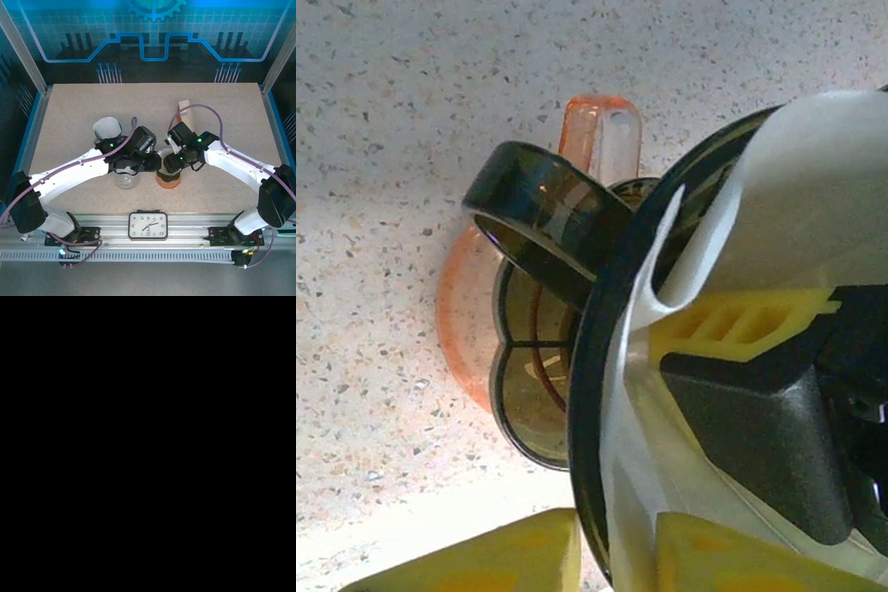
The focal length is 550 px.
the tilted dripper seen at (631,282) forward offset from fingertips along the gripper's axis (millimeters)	11
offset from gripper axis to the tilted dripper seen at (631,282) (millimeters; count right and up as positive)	[2, 42]
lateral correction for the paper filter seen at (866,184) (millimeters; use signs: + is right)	46
